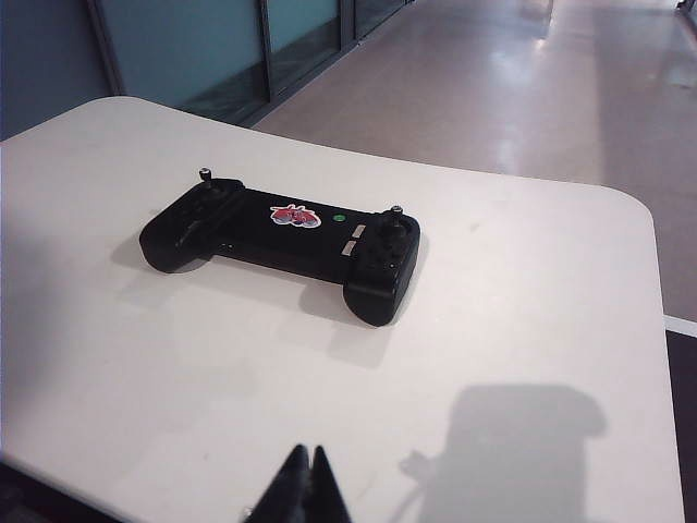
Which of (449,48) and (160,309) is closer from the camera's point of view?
(160,309)

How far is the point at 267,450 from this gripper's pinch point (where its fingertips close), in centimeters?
21.7

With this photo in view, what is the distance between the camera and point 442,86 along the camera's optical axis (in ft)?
9.398

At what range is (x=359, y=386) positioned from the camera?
330mm

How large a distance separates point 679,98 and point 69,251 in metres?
3.223

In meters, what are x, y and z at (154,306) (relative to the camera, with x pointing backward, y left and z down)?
(-0.386, 0.156, 0.036)

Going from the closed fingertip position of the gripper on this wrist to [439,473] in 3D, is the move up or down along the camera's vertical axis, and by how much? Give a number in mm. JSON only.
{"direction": "down", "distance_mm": 85}

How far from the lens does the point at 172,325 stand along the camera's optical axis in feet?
1.218

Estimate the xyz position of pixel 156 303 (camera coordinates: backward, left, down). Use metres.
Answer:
(-0.389, 0.155, 0.034)

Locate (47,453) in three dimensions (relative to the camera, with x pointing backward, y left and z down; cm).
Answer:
(-29.1, 18.0, 11.4)

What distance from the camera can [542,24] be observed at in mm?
3935

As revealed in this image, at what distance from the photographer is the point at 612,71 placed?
309.2 cm

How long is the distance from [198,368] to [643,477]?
11.10 inches

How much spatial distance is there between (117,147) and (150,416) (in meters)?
0.396

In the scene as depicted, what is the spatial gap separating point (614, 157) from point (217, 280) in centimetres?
223.2

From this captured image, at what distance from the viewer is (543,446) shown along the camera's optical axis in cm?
30.0

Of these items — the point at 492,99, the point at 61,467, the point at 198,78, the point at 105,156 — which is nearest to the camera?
the point at 61,467

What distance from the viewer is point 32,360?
344mm

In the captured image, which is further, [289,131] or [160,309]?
[289,131]

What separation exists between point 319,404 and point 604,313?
0.766 ft

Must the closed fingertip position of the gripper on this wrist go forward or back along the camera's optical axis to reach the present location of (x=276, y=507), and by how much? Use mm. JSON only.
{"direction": "back", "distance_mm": 17}

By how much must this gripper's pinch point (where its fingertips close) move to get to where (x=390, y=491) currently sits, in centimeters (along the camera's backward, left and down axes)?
(-18.1, -2.9, 9.2)

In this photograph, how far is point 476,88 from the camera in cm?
285.4

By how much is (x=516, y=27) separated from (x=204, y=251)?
161.29 inches

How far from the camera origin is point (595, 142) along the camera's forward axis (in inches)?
91.00

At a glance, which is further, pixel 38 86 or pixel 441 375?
pixel 38 86

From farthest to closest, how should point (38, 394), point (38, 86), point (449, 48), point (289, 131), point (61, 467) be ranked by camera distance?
point (449, 48)
point (289, 131)
point (38, 86)
point (38, 394)
point (61, 467)
